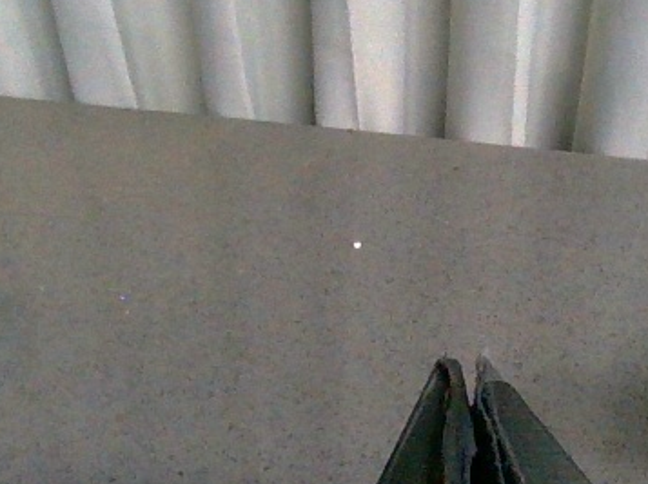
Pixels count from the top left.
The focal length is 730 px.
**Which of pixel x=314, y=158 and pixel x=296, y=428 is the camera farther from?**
Pixel x=314, y=158 is further.

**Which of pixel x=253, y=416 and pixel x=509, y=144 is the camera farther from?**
Pixel x=509, y=144 is further.

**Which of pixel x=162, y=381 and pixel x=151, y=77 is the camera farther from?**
Pixel x=151, y=77 is further.

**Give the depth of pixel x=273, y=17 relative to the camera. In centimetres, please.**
71.3 centimetres or so.

